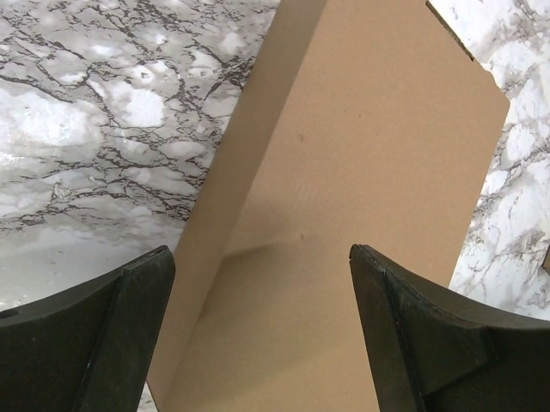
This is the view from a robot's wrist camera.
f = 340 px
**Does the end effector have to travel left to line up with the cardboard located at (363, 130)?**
no

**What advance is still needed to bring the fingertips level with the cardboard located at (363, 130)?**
7.2 centimetres

